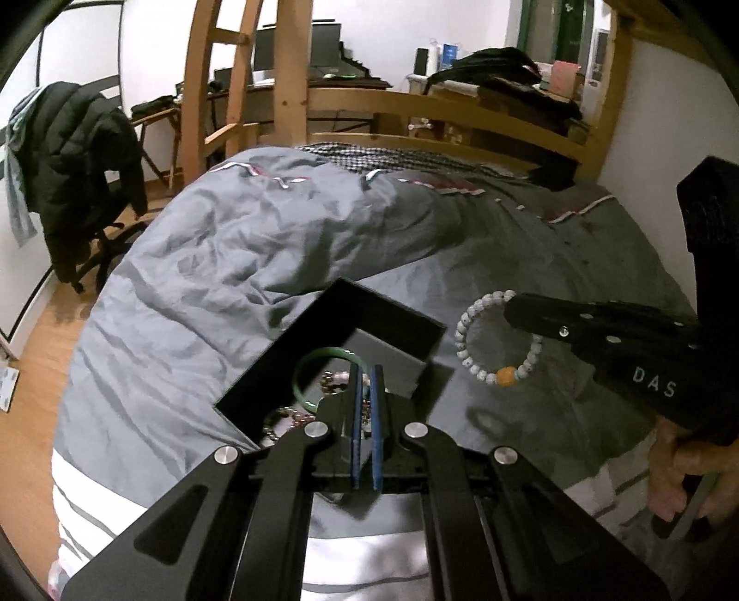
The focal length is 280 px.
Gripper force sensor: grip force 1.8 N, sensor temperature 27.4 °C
Q: which one closer to camera, the point at (x=234, y=158) or the point at (x=245, y=271)?
A: the point at (x=245, y=271)
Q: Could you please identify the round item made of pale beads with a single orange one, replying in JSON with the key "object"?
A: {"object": "bracelet"}
Q: how far is the point at (x=414, y=357) from the grey duvet located at (x=259, y=259) in real life
[cm]
A: approx. 21.1 cm
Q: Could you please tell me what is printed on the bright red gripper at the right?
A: The gripper at the right is actually black, and it has "DAS" printed on it.
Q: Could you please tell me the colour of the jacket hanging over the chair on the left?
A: Black
Q: Which has more distance from the camera: the point at (x=461, y=110) or the point at (x=250, y=247)?
A: the point at (x=461, y=110)
Q: What is the depth value of the grey duvet located at (x=259, y=259) (cm)?
A: approx. 32.1 cm
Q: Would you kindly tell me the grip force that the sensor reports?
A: 1.8 N
